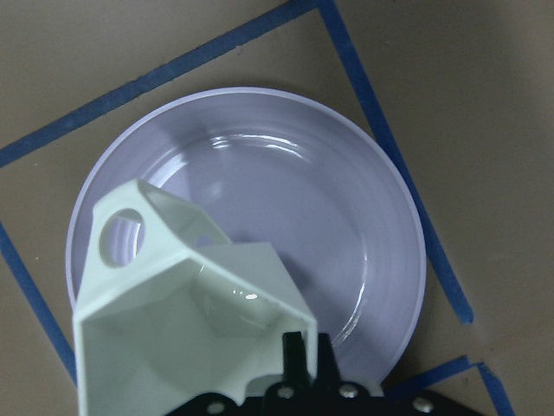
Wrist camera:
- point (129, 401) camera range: 160 millimeters.
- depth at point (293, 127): 224 millimeters.
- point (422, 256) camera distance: 217 millimeters.
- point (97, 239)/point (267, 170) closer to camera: Point (97, 239).
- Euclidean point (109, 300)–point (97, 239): 32 millimeters.
